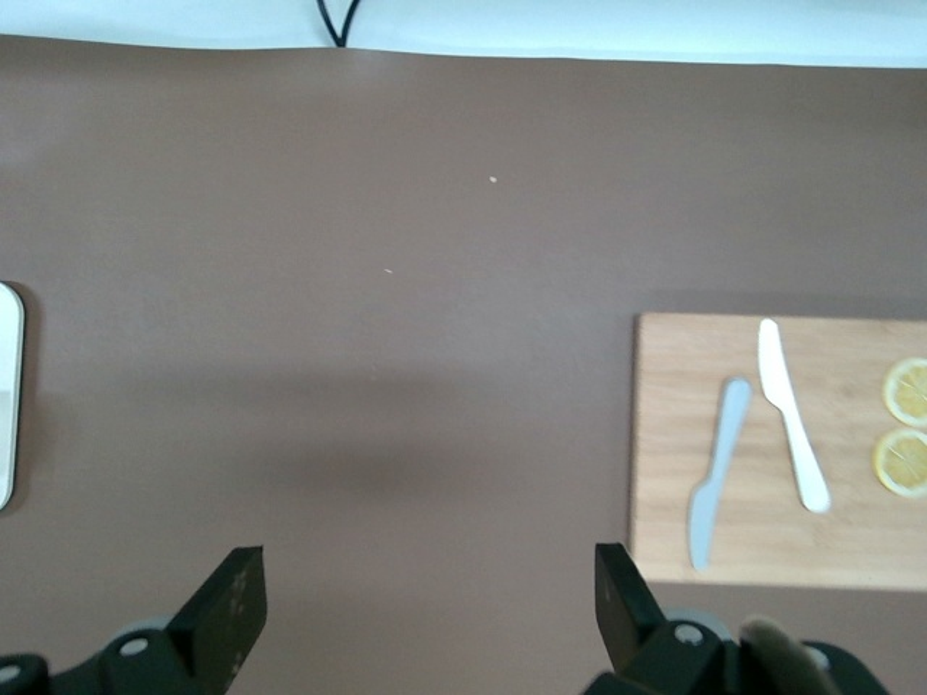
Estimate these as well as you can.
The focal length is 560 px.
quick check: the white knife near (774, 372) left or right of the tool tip Looks like right.
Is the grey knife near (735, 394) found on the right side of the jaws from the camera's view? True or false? true
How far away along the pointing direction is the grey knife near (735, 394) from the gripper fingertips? 0.326 m.
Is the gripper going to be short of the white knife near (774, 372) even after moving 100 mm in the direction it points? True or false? true
